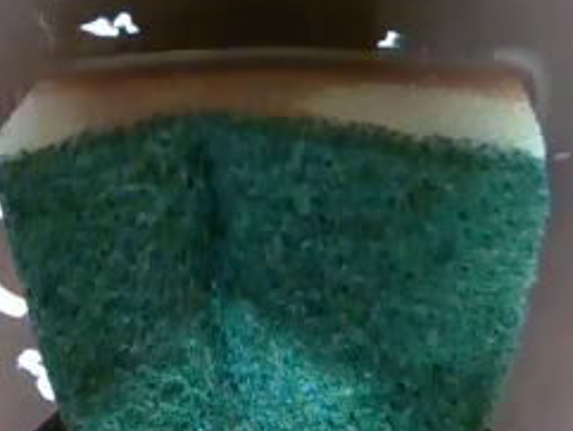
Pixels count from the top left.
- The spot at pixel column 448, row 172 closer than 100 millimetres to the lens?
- yes
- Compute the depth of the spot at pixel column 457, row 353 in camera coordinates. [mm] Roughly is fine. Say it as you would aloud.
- seventy-nine millimetres
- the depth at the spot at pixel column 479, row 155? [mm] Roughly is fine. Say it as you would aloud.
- seventy millimetres
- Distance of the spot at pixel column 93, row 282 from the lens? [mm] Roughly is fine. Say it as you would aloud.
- seventy-six millimetres
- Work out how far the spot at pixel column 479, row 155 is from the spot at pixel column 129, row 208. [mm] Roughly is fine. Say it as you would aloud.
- thirty-three millimetres
